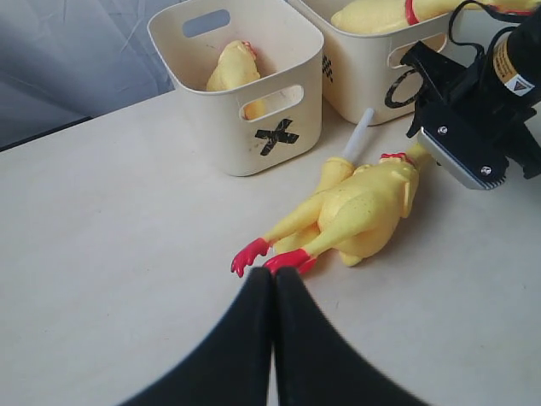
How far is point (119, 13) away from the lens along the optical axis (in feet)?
2.389

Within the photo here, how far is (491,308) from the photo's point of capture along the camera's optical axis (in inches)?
15.80

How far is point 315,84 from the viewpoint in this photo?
1.590 ft

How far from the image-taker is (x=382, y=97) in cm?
53.8

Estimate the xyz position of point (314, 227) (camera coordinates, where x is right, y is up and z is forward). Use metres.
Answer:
(0.046, -0.026, 0.440)

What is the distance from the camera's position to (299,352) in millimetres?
76

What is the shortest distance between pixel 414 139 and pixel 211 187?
0.905 ft

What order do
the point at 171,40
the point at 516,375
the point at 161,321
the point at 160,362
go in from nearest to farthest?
the point at 516,375
the point at 160,362
the point at 161,321
the point at 171,40

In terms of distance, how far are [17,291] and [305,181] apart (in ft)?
1.173

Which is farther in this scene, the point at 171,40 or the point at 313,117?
the point at 171,40

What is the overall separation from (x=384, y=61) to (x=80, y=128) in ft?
1.555

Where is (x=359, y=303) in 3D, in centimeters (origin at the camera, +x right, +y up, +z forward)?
(8.8, -9.8, 42.1)

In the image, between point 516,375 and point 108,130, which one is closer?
point 516,375

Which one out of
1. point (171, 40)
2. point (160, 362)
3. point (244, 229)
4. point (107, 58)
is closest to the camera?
point (160, 362)

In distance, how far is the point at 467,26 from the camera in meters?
0.709

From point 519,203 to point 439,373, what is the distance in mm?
220

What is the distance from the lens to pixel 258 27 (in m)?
0.629

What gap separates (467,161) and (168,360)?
31.8 centimetres

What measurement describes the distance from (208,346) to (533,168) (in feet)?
1.132

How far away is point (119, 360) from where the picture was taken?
41.8 cm

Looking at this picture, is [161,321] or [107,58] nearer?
[161,321]

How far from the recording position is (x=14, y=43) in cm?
73.4

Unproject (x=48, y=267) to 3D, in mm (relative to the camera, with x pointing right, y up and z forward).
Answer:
(-260, -75, 500)
